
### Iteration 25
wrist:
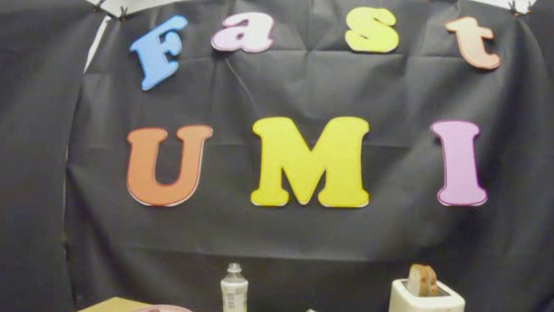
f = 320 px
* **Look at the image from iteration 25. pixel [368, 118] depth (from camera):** 0.964 m

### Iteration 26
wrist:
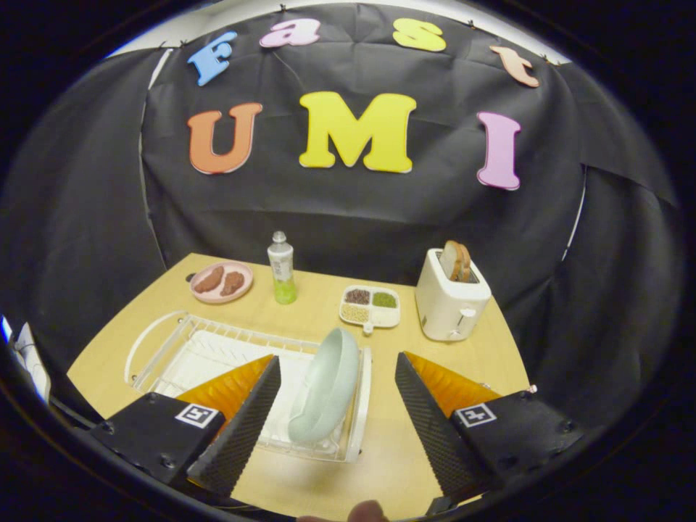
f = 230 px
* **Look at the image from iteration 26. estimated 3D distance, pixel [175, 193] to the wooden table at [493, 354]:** 1.230 m
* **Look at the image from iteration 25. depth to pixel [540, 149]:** 0.818 m
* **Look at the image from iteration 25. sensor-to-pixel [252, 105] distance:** 1.013 m
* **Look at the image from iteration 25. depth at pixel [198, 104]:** 1.034 m
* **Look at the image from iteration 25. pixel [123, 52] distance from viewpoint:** 1.134 m
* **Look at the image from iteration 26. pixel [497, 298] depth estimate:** 0.846 m
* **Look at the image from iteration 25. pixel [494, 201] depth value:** 0.834 m
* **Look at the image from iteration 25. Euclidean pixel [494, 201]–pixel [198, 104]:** 1.018 m
